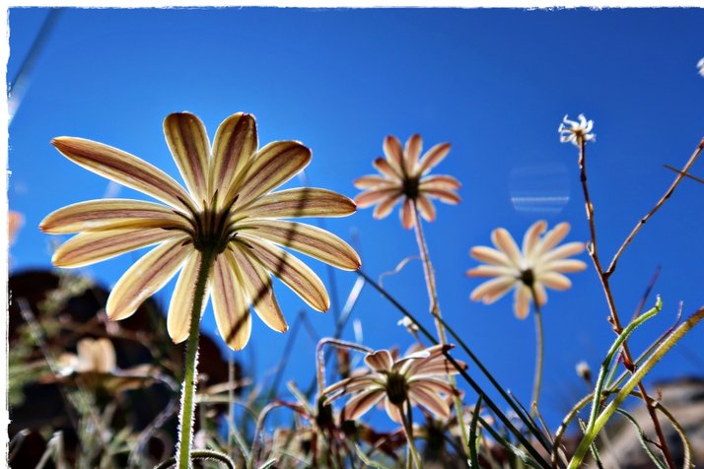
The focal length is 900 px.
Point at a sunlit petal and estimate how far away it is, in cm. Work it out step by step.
Position in the image: (122, 169)
Opposite edges: (52, 139), (190, 199)
Apparent size = √((190 - 52)² + (199 - 139)²) = 150 px
Real size ≈ 2.6 cm
Distance = focal length · real size / apparent size = 900 · 2.6 / 150 = 15.6 cm
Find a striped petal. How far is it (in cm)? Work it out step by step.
Position in the image: (111, 217)
Opposite edges: (42, 221), (182, 217)
Apparent size = √((182 - 42)² + (221 - 217)²) = 140 px
Real size ≈ 2.5 cm
Distance = focal length · real size / apparent size = 900 · 2.5 / 140 = 16.1 cm
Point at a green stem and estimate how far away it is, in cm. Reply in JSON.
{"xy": [189, 388], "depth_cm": 13.9}
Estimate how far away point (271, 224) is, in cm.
17.0
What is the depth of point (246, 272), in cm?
17.6
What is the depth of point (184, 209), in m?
0.17
